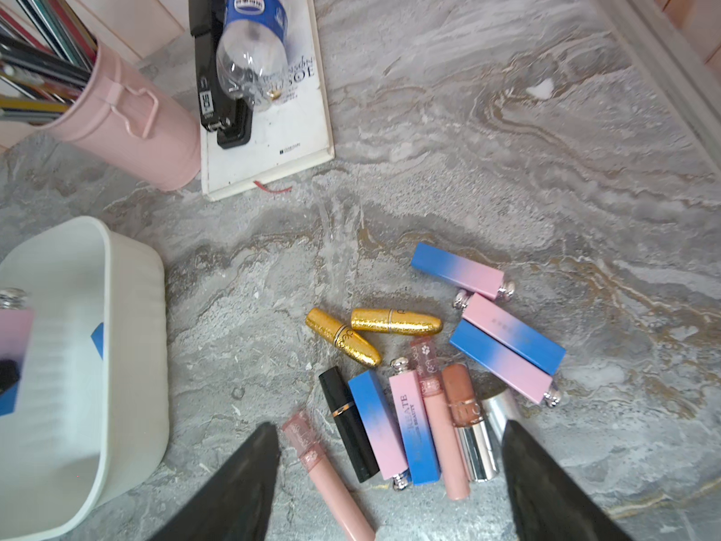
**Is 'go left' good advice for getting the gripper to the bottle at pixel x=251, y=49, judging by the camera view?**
yes

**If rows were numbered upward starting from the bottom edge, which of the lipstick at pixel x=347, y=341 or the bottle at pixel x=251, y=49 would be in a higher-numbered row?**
the bottle

